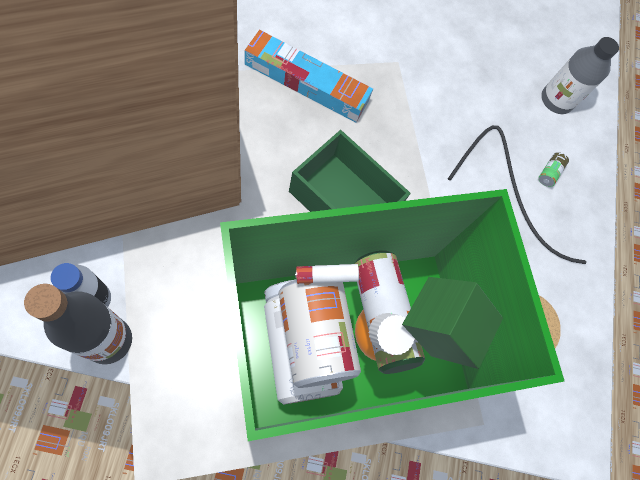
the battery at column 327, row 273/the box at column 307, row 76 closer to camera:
The battery
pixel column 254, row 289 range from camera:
72cm
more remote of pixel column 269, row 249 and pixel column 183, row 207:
Pixel column 183, row 207
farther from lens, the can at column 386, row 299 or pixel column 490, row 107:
Pixel column 490, row 107
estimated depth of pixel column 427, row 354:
72cm
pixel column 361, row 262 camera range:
63cm
